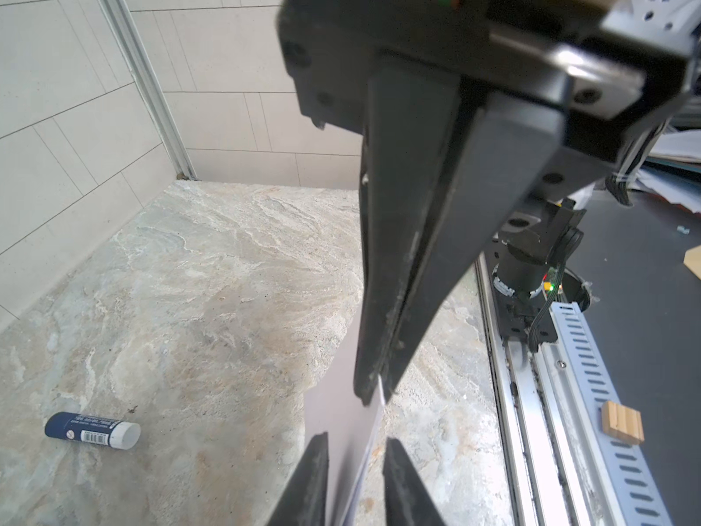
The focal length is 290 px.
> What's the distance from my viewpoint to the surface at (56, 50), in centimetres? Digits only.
52.6
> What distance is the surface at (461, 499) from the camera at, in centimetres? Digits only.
27.6
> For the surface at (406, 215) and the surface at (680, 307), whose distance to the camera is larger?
surface at (680, 307)
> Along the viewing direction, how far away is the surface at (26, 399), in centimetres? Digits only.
37.0
